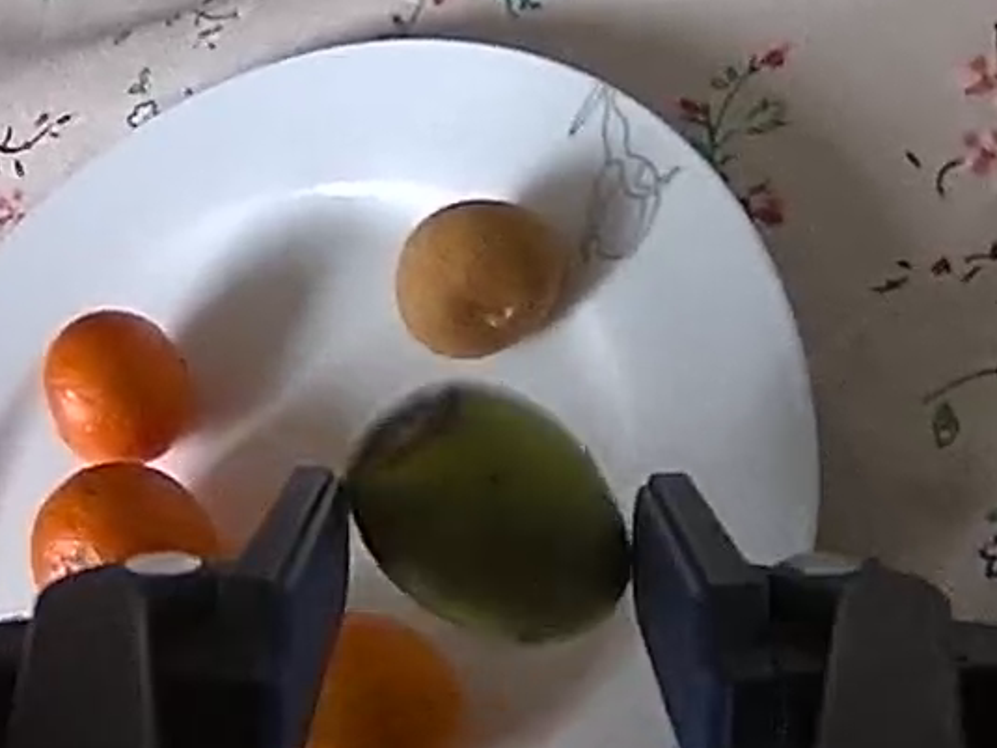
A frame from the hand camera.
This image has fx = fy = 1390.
Operator: On screen, must the green fruit seen at (479, 502) move down or up to reach the white plate seen at (252, 215)?
Robot: up
Operator: Would a finger opening of 1 cm be too small for the green fruit seen at (479, 502)?
Robot: yes
Operator: in the frame, does the white plate seen at (252, 215) sit left or right of the green fruit seen at (479, 502)?
Robot: left
